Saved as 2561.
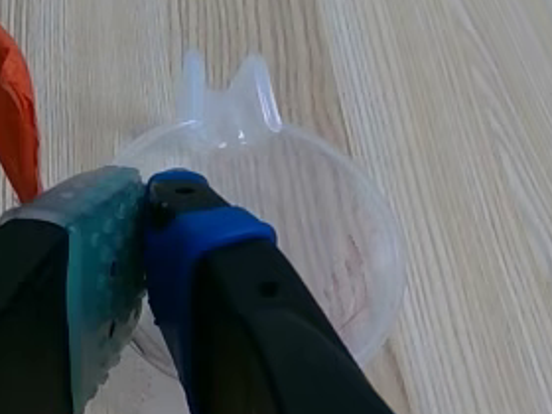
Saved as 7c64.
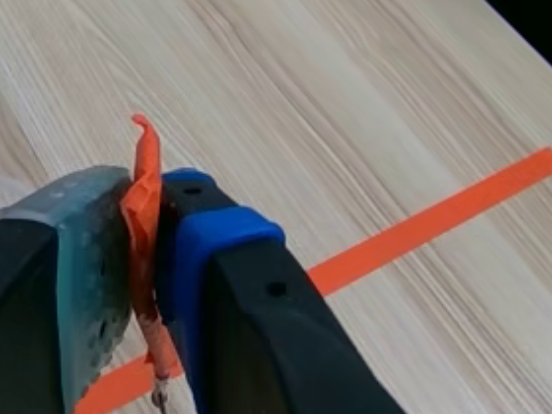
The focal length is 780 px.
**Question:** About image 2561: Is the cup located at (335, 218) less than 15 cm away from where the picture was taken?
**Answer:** No

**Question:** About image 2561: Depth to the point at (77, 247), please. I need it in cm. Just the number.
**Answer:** 10.3

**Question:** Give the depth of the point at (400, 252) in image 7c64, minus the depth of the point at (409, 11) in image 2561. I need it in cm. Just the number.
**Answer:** 8.7

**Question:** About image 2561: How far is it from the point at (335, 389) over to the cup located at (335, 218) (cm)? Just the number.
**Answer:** 17.5

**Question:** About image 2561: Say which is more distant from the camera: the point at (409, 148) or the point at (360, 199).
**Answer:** point at (409, 148)

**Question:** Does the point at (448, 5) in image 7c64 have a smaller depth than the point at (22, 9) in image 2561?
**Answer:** No

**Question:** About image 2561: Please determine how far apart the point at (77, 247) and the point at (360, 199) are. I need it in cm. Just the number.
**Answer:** 15.0

